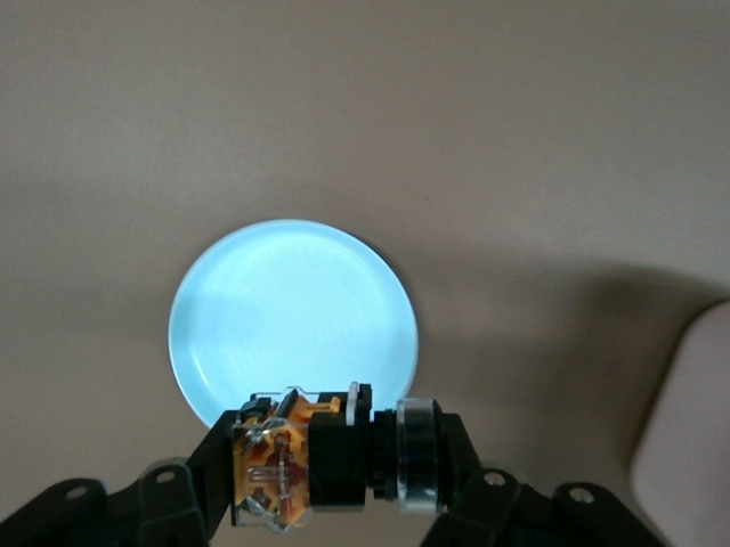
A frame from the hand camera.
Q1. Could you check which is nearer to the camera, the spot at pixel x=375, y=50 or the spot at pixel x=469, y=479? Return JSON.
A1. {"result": "spot at pixel x=469, y=479"}

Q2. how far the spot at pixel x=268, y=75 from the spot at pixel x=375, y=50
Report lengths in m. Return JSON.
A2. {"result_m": 0.080}

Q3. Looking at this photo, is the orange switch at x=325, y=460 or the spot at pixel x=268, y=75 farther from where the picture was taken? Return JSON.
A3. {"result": "spot at pixel x=268, y=75"}

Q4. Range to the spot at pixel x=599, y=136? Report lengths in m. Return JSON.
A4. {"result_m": 0.334}

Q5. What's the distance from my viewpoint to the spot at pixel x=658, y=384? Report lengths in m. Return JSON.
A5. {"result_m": 0.364}

